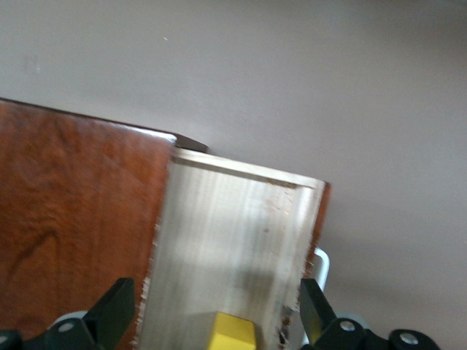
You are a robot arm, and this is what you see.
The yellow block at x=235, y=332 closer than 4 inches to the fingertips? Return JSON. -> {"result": false}
